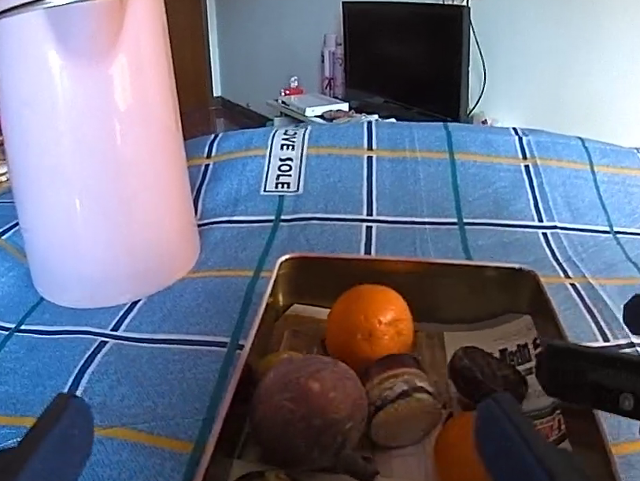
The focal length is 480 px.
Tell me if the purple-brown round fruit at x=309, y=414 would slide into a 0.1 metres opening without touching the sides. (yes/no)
yes
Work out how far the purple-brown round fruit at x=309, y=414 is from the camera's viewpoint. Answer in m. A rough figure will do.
0.18 metres or so.
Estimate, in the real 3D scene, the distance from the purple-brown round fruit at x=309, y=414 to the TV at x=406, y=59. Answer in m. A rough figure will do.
About 1.82 metres, straight-line.
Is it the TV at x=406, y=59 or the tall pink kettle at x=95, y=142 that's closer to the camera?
The tall pink kettle is closest.
